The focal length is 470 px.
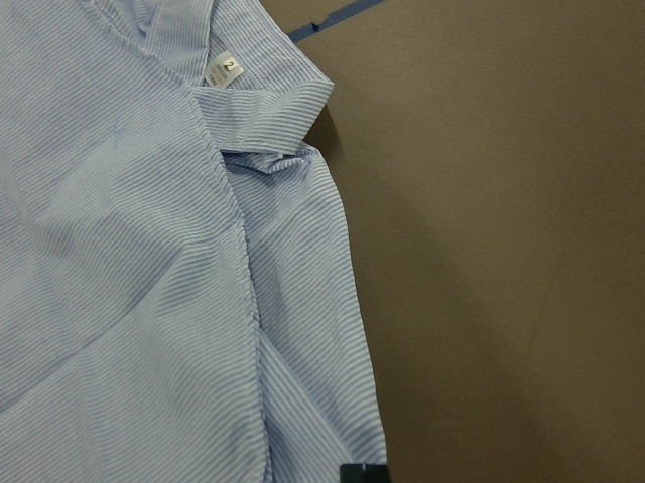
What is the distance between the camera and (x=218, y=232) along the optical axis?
254 millimetres

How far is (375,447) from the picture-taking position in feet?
0.567

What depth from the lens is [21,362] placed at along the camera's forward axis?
0.851ft

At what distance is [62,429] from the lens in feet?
0.798

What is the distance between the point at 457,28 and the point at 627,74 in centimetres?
10.0

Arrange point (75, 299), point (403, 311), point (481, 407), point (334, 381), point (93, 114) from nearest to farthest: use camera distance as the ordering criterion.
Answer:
1. point (334, 381)
2. point (481, 407)
3. point (403, 311)
4. point (75, 299)
5. point (93, 114)

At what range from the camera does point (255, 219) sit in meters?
0.265

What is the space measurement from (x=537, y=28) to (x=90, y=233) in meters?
0.289

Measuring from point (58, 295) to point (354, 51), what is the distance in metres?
0.233

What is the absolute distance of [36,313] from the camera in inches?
10.59

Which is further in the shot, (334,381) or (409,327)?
(409,327)

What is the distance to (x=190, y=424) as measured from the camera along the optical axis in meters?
0.217

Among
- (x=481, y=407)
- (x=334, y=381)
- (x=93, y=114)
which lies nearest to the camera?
(x=334, y=381)

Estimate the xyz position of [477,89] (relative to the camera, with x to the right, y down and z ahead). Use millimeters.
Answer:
(90, -89, 273)

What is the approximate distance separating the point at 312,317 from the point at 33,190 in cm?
19.8

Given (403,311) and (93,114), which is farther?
(93,114)

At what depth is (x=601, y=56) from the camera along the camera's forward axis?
0.264 m

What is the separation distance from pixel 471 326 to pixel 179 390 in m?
0.147

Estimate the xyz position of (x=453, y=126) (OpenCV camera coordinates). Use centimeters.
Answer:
(7.5, -6.6, 27.0)

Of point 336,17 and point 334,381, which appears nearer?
point 334,381

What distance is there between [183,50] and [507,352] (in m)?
0.266

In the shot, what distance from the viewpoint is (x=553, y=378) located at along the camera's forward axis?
0.724 feet

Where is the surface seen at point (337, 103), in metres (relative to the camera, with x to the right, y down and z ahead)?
(0.008, -0.085, 0.290)
